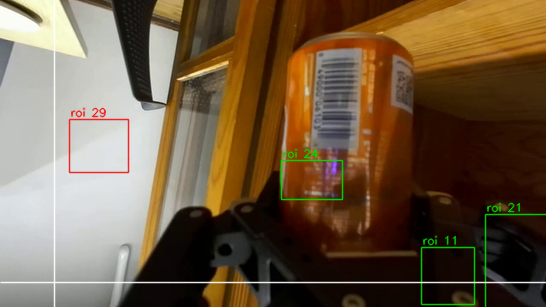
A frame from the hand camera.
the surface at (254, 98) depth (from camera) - 0.41 metres
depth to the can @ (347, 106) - 0.12 metres
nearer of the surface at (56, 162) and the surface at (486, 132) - The surface at (486, 132)
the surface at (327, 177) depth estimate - 0.12 metres
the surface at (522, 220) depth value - 0.11 metres
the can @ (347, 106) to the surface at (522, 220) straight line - 0.07 metres
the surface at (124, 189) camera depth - 2.57 metres
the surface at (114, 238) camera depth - 2.60 metres
